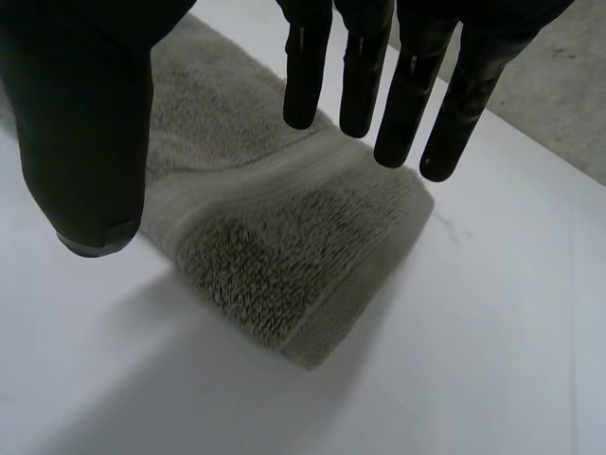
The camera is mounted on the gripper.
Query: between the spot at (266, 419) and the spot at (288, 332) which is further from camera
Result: The spot at (288, 332).
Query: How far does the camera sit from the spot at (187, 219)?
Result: Approx. 17.9 centimeters.
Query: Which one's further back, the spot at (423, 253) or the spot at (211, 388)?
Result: The spot at (423, 253).
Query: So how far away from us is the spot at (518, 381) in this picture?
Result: Approx. 19.8 centimeters.
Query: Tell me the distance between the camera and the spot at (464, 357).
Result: Approx. 19.4 centimeters.
